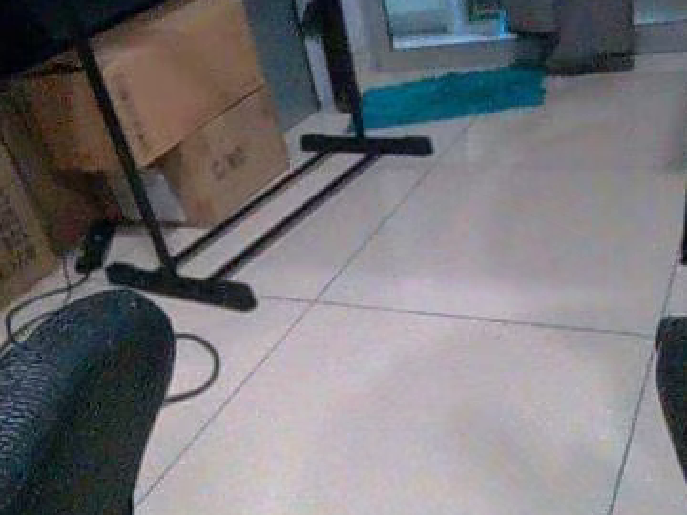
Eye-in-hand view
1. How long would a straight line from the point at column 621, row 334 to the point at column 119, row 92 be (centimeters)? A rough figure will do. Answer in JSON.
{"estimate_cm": 96}
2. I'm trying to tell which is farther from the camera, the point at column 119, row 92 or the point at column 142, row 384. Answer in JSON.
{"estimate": "point at column 119, row 92"}
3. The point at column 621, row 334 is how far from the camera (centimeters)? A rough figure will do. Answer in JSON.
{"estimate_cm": 106}
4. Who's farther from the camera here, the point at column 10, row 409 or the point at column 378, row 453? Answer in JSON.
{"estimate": "point at column 378, row 453"}
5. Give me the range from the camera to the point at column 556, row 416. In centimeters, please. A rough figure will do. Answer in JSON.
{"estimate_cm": 96}
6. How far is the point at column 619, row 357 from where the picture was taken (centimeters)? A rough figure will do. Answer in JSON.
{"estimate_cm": 102}
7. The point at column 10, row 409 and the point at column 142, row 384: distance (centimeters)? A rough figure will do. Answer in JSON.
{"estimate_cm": 2}
